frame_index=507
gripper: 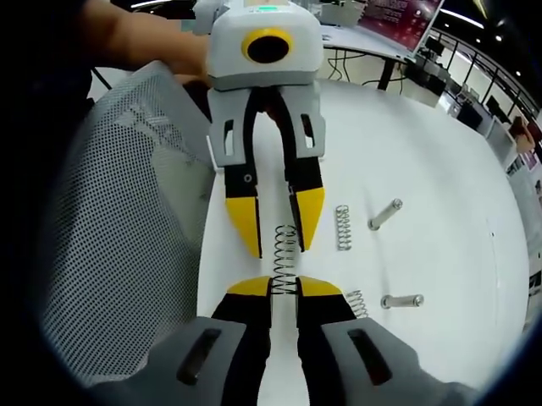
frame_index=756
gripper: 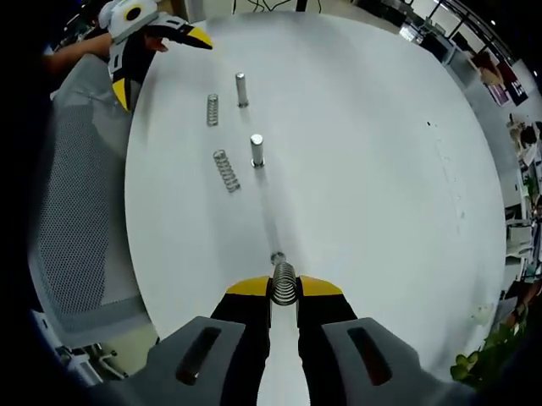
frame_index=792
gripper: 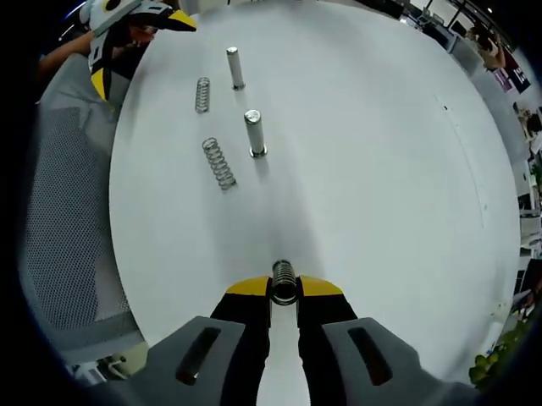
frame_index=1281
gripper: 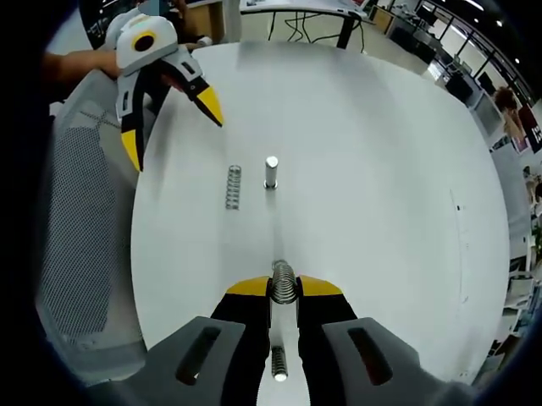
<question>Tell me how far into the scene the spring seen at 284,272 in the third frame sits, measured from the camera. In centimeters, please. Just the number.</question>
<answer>12.2</answer>
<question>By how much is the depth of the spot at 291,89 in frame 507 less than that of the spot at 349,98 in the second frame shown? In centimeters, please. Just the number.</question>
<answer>13.5</answer>
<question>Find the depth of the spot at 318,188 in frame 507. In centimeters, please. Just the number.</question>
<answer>12.3</answer>
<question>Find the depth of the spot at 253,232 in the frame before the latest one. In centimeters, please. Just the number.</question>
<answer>14.8</answer>
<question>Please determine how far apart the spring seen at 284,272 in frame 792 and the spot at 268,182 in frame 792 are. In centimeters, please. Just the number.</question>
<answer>7.6</answer>
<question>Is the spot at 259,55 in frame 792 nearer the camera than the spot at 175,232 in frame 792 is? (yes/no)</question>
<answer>no</answer>
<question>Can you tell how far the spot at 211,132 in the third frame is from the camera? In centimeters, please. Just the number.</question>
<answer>16.7</answer>
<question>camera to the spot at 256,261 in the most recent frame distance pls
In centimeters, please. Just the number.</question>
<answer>18.8</answer>
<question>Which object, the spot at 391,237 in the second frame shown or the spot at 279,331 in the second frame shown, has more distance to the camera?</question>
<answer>spot at 391,237 in the second frame shown</answer>
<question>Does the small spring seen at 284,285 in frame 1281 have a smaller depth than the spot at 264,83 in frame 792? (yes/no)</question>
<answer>yes</answer>
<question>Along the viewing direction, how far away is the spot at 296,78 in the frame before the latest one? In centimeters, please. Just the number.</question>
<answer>18.5</answer>
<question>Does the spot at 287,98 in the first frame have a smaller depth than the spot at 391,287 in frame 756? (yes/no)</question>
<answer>yes</answer>
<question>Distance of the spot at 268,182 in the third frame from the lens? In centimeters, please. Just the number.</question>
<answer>15.7</answer>
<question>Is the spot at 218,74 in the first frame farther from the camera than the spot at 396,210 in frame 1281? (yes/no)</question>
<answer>no</answer>
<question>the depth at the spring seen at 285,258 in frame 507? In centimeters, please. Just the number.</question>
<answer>17.6</answer>
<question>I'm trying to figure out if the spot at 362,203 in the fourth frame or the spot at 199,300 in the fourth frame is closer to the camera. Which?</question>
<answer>spot at 199,300 in the fourth frame</answer>
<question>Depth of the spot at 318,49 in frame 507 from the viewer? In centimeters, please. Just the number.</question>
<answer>7.6</answer>
